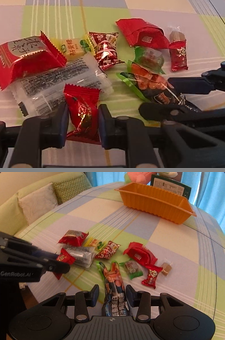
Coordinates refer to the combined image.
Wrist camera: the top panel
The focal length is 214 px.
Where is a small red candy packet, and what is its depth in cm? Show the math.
Position in the image: (83, 114)
Opposite edges: (81, 86), (82, 142)
Apparent size = √((82 − 81)² + (142 − 86)²) = 56 px
True size ≈ 4.0 cm
Distance = focal length × true size / apparent size = 214 × 4.0 / 56 = 15.3 cm
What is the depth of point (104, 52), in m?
0.23
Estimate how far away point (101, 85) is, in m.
0.20
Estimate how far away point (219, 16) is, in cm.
36.0
